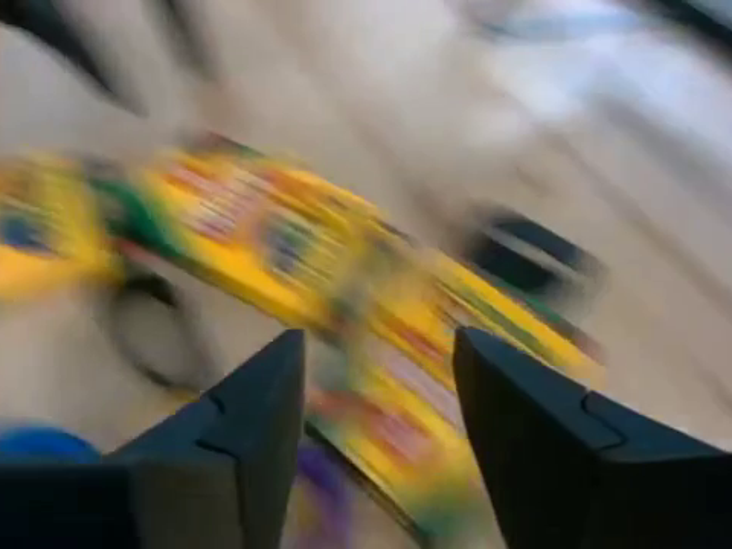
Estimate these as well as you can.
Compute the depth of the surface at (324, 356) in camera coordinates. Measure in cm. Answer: 19.3 cm
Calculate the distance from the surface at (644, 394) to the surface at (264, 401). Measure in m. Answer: 0.192 m
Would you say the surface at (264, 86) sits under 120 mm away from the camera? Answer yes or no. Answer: no
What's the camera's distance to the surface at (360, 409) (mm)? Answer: 174 mm
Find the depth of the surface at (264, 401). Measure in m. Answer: 0.071 m
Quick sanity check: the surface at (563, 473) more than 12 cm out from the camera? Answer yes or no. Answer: no
